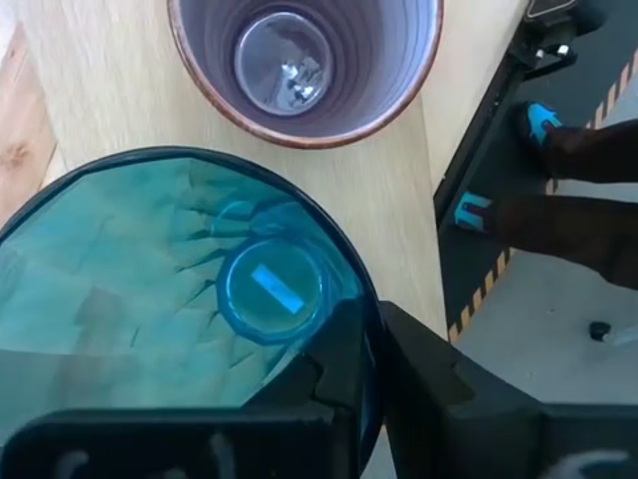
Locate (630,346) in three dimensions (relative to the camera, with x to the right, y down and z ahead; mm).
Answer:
(1205, 413, 1620)

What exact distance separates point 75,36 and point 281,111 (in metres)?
0.105

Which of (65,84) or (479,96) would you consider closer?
(65,84)

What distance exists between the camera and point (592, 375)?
63.17 inches

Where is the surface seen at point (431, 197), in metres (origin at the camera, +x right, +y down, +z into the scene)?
(0.070, -0.026, 0.267)

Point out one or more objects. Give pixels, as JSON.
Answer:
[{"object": "upright teal tumbler", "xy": [164, 318]}]

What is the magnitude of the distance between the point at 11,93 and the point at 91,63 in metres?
0.071

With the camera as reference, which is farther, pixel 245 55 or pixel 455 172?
pixel 455 172

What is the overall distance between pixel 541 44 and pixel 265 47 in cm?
18.3

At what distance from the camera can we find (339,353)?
7.5 cm

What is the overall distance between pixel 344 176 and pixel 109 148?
127 millimetres

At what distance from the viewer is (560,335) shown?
153.8 cm

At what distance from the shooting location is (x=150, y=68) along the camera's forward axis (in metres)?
0.220

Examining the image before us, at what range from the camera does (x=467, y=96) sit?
300 mm

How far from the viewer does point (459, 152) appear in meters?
0.308

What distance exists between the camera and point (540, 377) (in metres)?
1.553

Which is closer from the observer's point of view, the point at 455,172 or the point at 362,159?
the point at 362,159

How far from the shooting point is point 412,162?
0.259 metres
